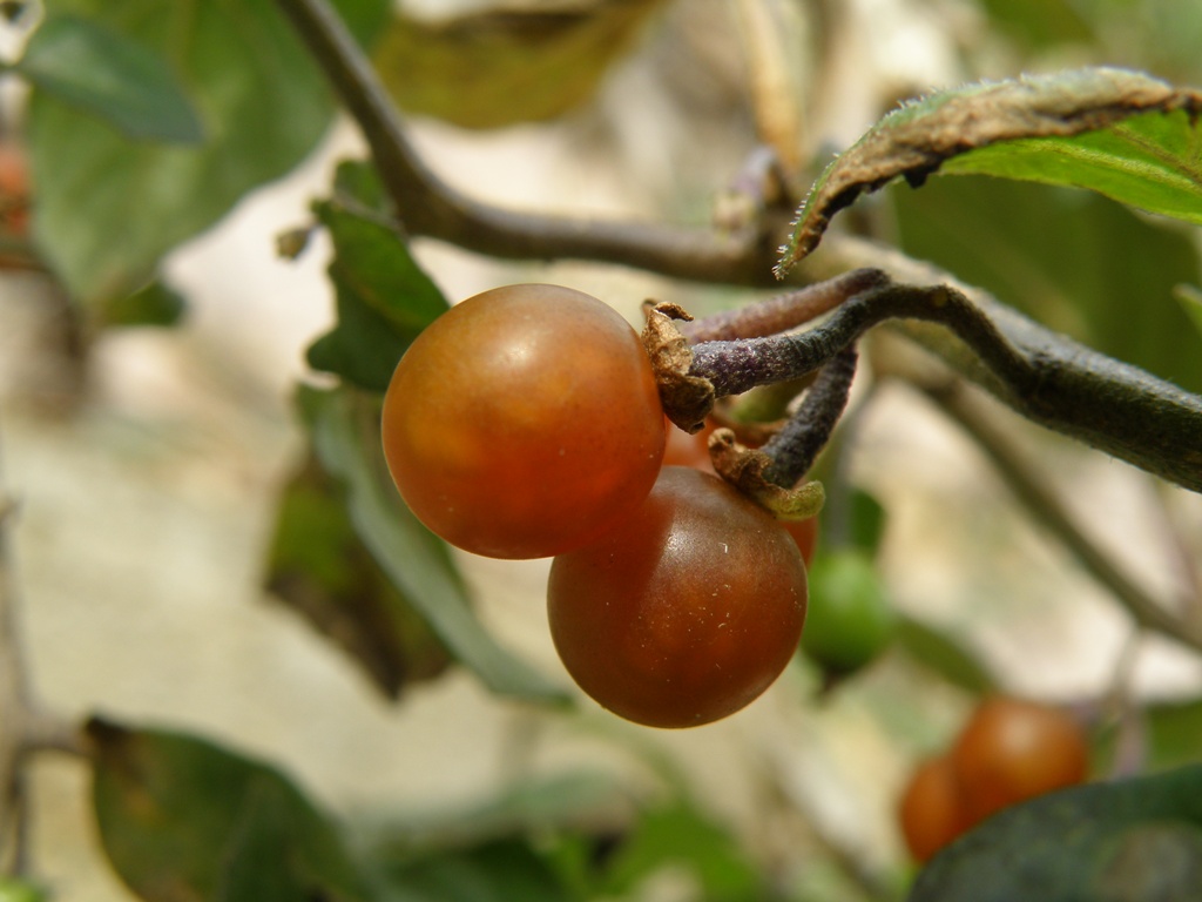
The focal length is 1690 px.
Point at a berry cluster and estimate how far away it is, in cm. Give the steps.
Pixel: (595, 502)
Edges: (437, 321), (757, 693)
Size in pixels = √((757 − 437)² + (693 − 321)²) = 491 px
Real size ≈ 1.3 cm
Distance = focal length × real size ÷ size in pixels = 1690 × 1.3 ÷ 491 = 4.5 cm
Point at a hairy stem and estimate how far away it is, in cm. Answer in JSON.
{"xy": [784, 308], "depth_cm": 4.5}
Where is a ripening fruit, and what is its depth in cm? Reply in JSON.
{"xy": [522, 422], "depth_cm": 4.2}
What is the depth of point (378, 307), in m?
0.06
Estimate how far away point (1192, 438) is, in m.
0.04
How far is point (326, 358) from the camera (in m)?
0.06
